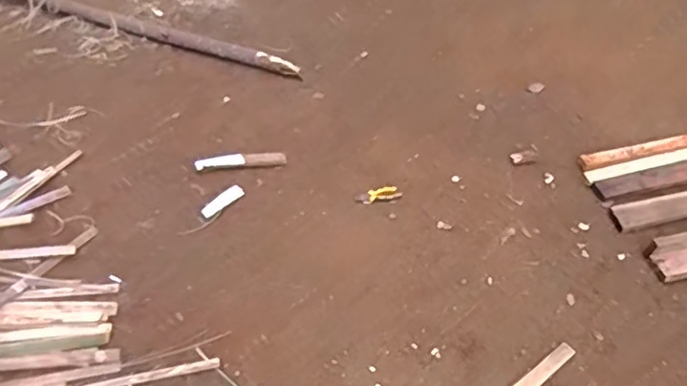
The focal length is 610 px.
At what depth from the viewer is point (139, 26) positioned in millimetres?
2576

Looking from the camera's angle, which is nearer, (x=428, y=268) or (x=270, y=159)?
(x=428, y=268)

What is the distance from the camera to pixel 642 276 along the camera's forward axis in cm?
184.1

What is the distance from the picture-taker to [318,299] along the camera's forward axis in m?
1.762

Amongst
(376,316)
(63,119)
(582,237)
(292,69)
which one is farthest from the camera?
(292,69)

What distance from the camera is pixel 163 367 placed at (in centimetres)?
161.0

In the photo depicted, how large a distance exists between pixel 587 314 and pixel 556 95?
38.47 inches

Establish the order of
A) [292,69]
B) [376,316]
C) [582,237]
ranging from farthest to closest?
1. [292,69]
2. [582,237]
3. [376,316]

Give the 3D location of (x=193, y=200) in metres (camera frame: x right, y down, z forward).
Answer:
(-0.465, 0.024, 1.974)

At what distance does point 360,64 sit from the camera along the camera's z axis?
2504 mm

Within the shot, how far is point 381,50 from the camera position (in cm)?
256.2

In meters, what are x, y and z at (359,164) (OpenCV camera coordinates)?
(0.059, -0.098, 2.161)

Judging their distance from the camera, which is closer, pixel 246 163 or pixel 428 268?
pixel 428 268

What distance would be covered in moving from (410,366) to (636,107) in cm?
145.8

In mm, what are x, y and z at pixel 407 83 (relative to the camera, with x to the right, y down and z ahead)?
(256, -432, 2442)

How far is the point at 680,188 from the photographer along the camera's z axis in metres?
2.057

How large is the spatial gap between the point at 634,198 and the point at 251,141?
1.340 m

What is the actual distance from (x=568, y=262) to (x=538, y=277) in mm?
131

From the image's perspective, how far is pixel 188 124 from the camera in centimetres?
224.0

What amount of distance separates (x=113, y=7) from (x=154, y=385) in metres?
1.755

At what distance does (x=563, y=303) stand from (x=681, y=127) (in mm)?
983

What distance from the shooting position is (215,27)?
260.1 cm

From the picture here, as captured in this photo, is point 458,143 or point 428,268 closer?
point 428,268
